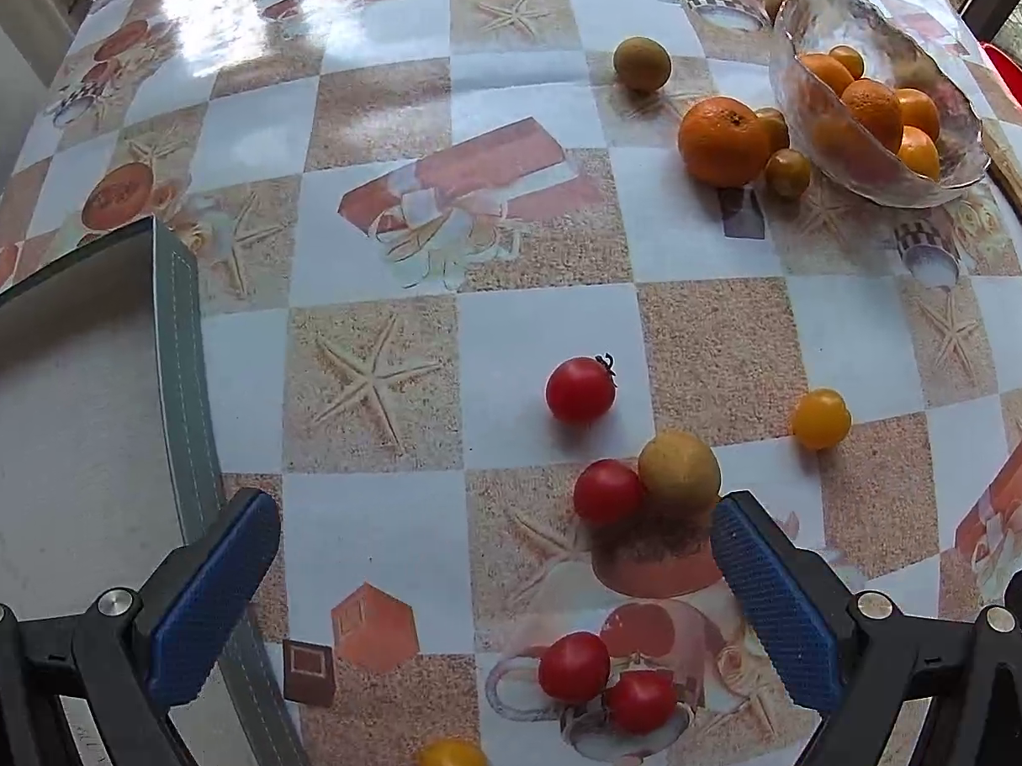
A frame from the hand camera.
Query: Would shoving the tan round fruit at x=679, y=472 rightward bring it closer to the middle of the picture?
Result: No.
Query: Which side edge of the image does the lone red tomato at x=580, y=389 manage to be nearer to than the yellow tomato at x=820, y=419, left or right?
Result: Left.
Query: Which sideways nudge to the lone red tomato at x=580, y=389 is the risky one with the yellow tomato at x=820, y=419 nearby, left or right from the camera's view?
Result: Right.
